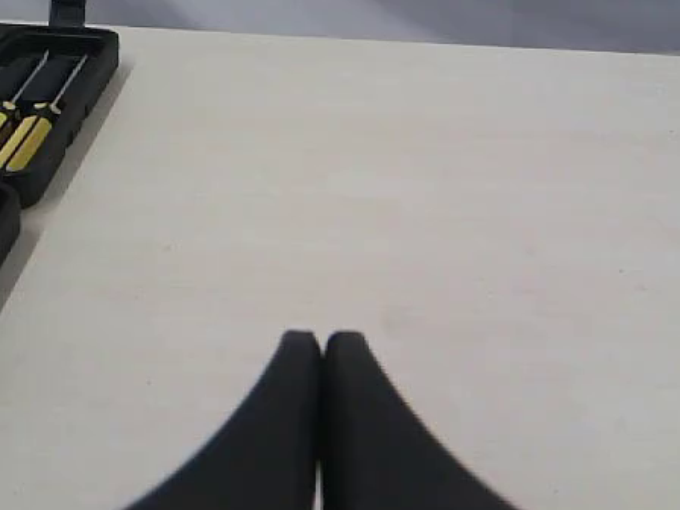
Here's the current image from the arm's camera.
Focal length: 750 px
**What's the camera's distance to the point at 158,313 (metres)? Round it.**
0.37 m from the camera.

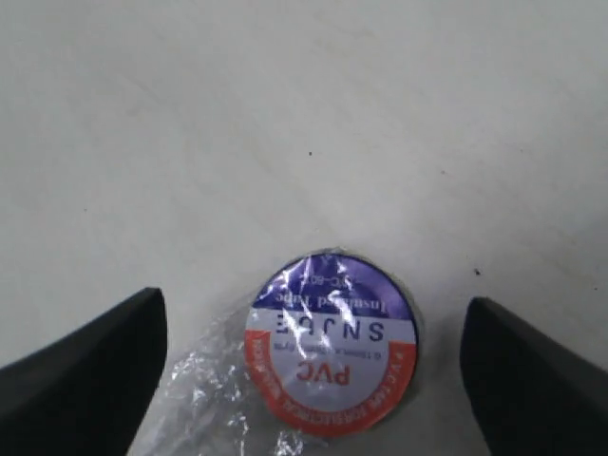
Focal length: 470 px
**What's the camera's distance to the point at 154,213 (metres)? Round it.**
0.17 m from the camera.

